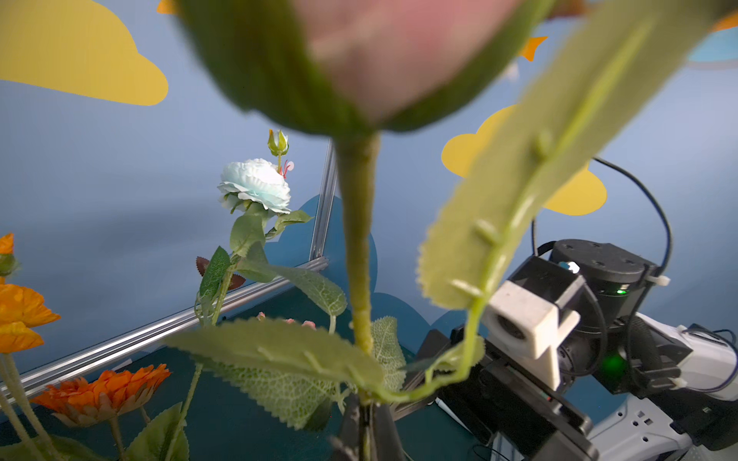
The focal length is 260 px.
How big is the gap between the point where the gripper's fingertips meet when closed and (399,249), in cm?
69.8

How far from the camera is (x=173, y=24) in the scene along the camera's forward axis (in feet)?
1.292

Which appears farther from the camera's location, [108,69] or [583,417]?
[108,69]

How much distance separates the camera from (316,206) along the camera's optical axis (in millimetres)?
814

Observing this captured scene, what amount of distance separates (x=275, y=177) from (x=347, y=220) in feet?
0.725

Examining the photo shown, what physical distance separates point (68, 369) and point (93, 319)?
0.078m

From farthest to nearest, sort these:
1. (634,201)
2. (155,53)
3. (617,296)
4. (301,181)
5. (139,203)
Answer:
(301,181)
(634,201)
(139,203)
(155,53)
(617,296)

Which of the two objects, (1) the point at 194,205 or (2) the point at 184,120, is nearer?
(2) the point at 184,120

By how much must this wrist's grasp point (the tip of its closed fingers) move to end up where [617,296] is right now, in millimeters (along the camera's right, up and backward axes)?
(181, 20, -89)

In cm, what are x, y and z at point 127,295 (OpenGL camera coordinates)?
(-45.0, -8.0, -49.1)

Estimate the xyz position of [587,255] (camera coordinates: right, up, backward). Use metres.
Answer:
(0.172, -0.004, -0.198)

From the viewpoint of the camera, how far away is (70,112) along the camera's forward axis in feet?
1.131

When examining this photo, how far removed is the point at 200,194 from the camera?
0.526 m

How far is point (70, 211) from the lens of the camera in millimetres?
383

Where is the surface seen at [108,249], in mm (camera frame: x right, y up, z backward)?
(-434, 3, -438)

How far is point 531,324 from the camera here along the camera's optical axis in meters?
0.136

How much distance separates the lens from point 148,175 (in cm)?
44.1

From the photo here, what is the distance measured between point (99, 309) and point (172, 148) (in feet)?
0.986

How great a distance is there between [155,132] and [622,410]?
2.795 feet

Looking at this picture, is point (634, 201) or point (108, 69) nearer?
point (108, 69)

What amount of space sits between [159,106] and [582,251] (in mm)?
589

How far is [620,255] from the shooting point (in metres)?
0.204

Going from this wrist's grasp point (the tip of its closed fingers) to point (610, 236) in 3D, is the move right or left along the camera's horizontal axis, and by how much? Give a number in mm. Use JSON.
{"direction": "right", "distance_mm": 518}

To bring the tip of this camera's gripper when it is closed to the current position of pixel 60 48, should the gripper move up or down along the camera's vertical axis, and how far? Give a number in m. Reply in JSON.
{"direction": "up", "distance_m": 0.284}

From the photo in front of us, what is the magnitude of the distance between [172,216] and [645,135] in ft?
2.961

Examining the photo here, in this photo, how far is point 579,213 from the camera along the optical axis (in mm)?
557

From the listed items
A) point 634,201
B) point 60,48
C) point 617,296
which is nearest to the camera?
point 617,296
